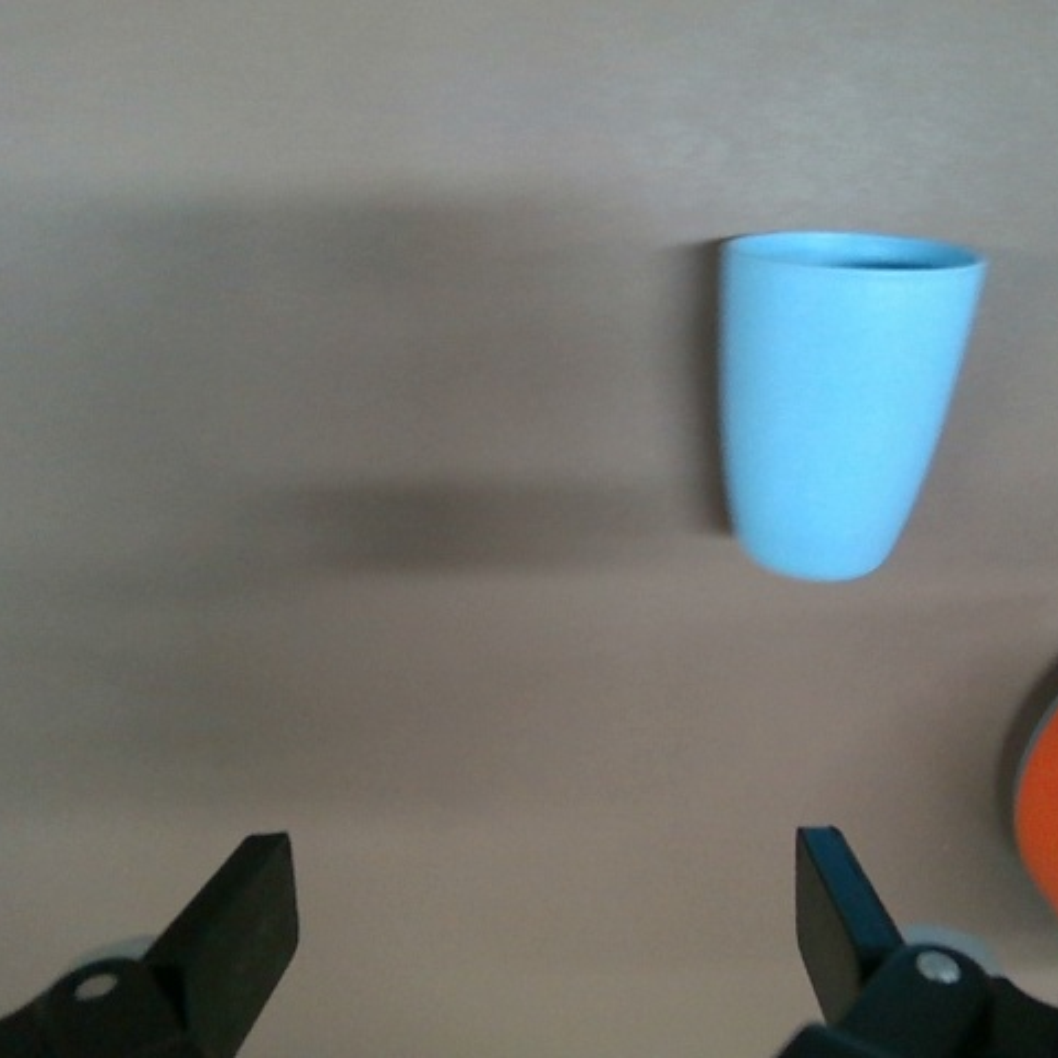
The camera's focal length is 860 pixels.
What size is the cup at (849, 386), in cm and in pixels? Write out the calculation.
True size ≈ 11.8 cm
Opposite edges: (846, 579), (853, 235)
Size in pixels = √((853 - 846)² + (579 - 235)²) = 344 px
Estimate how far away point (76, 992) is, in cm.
10.1
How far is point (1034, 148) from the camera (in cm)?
28.3
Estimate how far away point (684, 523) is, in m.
0.332
